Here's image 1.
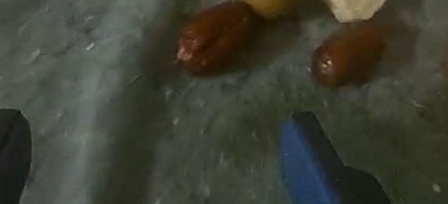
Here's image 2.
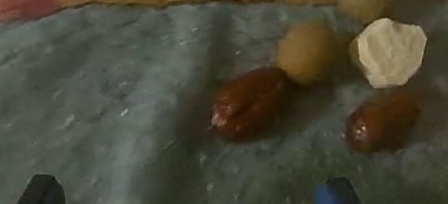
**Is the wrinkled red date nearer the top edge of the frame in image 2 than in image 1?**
no

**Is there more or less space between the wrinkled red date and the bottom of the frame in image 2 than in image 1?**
less

